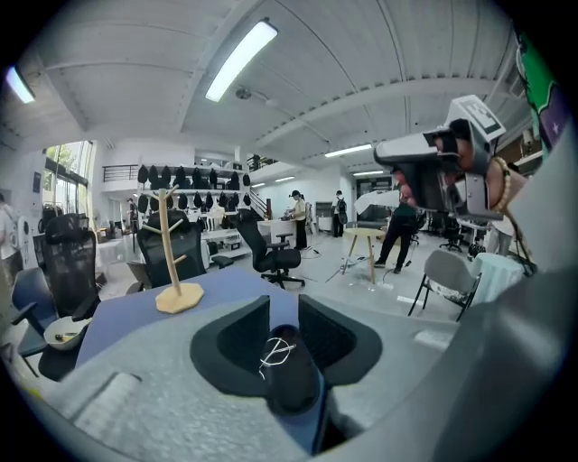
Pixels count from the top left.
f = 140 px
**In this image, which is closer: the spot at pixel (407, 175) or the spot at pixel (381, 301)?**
spot at pixel (407, 175)

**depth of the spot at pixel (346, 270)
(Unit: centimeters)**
222

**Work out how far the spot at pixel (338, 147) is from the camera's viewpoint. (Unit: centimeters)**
365

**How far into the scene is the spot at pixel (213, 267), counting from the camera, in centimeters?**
230

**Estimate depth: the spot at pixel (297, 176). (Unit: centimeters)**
571

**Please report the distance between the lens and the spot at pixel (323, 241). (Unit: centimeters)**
434

